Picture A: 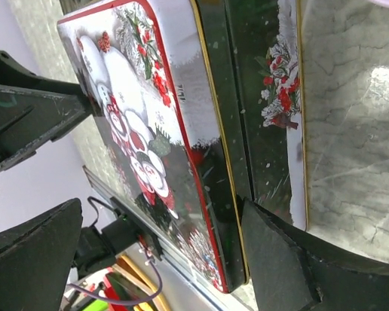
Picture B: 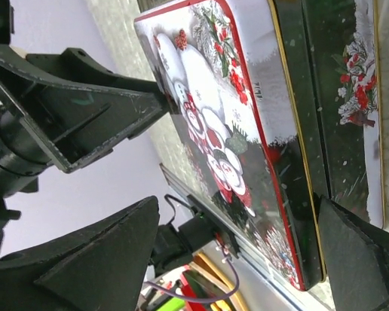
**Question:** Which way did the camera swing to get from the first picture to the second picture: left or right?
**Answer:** Left.

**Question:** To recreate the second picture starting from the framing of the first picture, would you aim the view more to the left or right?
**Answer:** Left.

